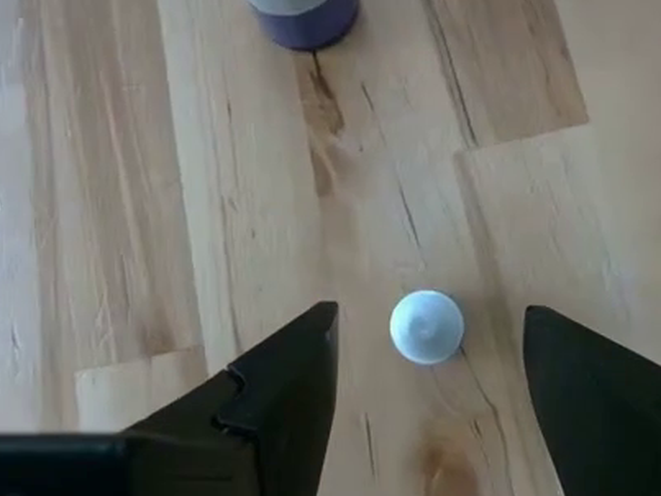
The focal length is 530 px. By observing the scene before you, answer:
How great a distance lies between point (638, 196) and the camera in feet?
0.49

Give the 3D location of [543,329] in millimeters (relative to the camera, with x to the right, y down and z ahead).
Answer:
(38, 15, 91)

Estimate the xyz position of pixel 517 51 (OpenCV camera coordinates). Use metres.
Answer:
(0.060, -0.063, 0.164)

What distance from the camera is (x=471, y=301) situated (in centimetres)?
15.7

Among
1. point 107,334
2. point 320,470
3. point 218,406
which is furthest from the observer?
point 107,334

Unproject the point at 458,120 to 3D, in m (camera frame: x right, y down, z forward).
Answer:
(0.041, -0.040, 0.165)

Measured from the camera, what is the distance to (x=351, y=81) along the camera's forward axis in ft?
0.57

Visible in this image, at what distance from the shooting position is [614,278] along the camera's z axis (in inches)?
5.85

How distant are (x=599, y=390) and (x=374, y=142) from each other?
0.375 feet

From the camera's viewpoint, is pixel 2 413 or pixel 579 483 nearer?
pixel 579 483

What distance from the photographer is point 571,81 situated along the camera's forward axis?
0.16m

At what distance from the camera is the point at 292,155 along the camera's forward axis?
0.18m

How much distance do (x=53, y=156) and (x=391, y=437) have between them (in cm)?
14.8

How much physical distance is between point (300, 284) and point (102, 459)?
133 mm

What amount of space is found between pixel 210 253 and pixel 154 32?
8.3cm

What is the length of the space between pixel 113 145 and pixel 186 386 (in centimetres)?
8.5

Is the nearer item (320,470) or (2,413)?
(320,470)

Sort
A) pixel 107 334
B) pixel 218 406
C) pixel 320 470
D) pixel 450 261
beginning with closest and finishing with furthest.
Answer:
1. pixel 218 406
2. pixel 320 470
3. pixel 450 261
4. pixel 107 334

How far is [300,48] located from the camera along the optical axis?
17.7 centimetres

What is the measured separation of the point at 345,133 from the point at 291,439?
11.9cm

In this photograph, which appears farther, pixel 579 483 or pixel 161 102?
pixel 161 102

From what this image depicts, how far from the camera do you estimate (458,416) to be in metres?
0.15

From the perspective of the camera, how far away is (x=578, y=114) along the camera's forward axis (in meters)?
0.16
